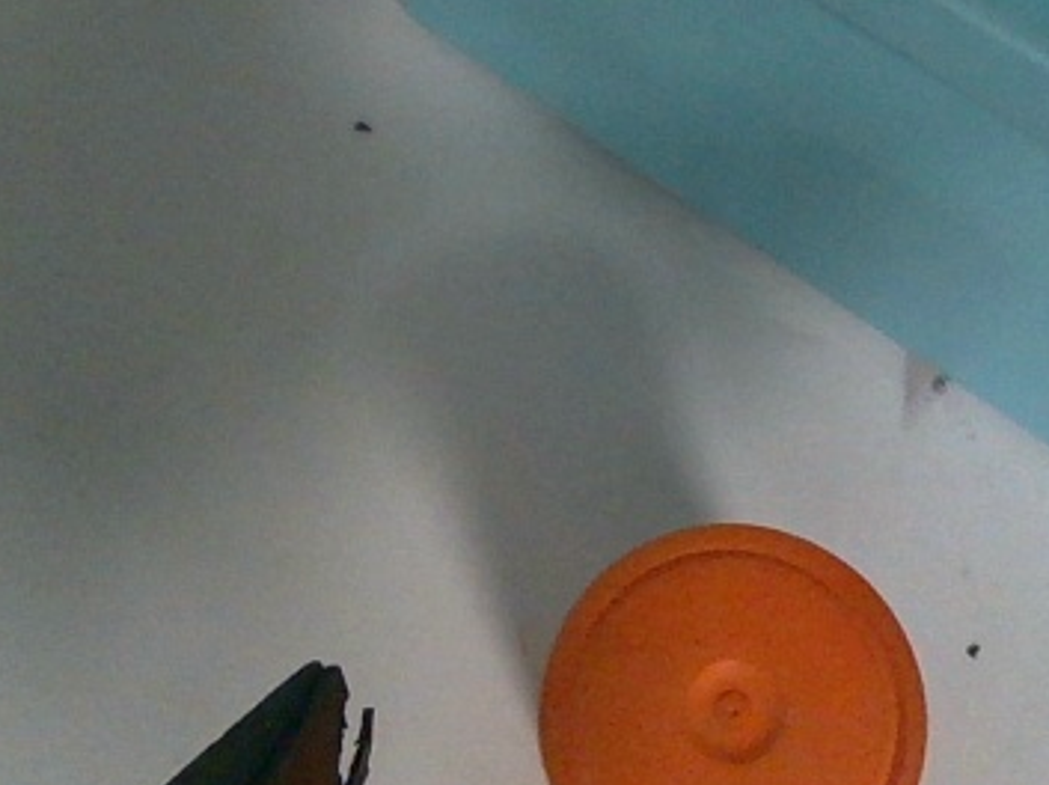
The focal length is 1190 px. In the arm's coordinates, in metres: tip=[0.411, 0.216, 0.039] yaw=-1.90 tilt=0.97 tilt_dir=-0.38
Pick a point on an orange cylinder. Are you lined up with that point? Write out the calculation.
Orange cylinder: at (738, 718)
Where the gripper would land if lowered straight down: (721, 751)
Error right in the image ≈ 0.002 m
Error up in the image ≈ 0.004 m
Image right, in the arm's axes = (cos(yaw), sin(yaw)) = (cos(-1.90), sin(-1.90)) = (-0.323, -0.946)
Image up, in the arm's axes = (-sin(yaw), cos(yaw)) = (0.946, -0.323)
Move = error right × image right + error up × image up = 0.002 × (-0.323, -0.946) + 0.004 × (0.946, -0.323) = (0.003, -0.003) m
New position = tip + move = (0.411, 0.216) + (0.003, -0.003) = (0.414, 0.213) m
Distance to move = √(0.003² + (-0.003)²) = 0.004 m
Lined up (within 0.02 m)? 0.004 < 0.02, so yes
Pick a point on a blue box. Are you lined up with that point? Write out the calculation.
Blue box: at (1008, 251)
Where the gripper would land if lowered straight down: (721, 751)
Error right in the image ≈ 0.049 m
Error up in the image ≈ 0.083 m
Image right, in the arm's axes = (cos(yaw), sin(yaw)) = (cos(-1.90), sin(-1.90)) = (-0.323, -0.946)
Image up, in the arm's axes = (-sin(yaw), cos(yaw)) = (0.946, -0.323)
Move = error right × image right + error up × image up = 0.049 × (-0.323, -0.946) + 0.083 × (0.946, -0.323) = (0.063, -0.073) m
New position = tip + move = (0.411, 0.216) + (0.063, -0.073) = (0.474, 0.143) m
Distance to move = √(0.063² + (-0.073)²) = 0.096 m
Lined up (within 0.02 m)? 0.096 ≥ 0.02, so no
